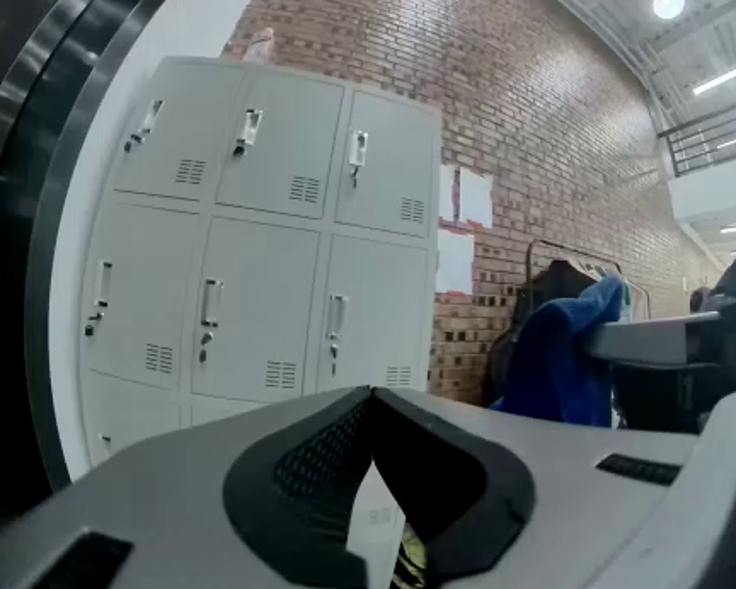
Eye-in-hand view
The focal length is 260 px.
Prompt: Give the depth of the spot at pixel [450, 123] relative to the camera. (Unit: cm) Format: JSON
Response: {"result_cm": 114.4}

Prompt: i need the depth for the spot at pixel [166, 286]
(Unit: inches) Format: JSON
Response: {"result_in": 19.8}

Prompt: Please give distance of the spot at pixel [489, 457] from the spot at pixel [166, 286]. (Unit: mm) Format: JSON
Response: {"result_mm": 659}

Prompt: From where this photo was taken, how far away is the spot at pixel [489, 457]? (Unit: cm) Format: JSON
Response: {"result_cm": 5.8}

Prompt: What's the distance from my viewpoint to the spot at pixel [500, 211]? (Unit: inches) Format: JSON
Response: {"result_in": 48.4}

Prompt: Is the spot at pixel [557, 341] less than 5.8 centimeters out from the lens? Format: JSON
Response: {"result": false}

